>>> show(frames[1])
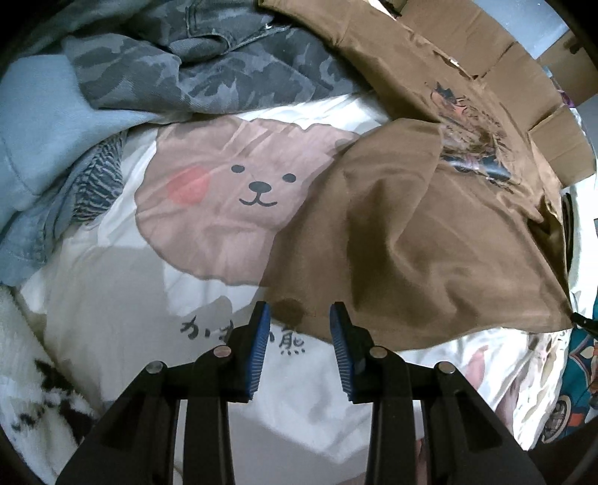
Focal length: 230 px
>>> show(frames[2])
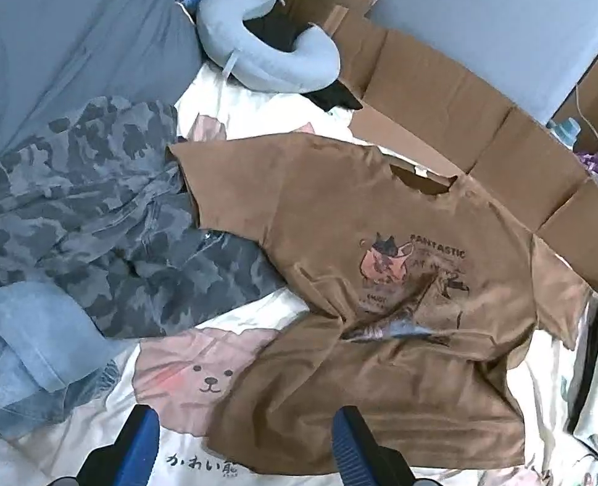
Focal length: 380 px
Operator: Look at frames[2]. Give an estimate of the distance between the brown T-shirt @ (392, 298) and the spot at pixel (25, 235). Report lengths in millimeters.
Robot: about 507 millimetres
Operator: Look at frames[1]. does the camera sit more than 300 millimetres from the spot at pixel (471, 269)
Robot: no
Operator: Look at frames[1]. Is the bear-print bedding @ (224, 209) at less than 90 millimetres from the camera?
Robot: no
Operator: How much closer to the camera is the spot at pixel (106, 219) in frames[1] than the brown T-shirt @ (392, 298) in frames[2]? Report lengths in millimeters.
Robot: 425 millimetres
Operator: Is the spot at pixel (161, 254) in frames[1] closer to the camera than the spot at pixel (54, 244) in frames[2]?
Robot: yes
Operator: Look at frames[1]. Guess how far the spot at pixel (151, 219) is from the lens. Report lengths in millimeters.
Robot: about 160 millimetres
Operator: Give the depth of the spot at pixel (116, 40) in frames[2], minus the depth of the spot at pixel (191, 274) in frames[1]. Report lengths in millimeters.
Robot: 322 millimetres
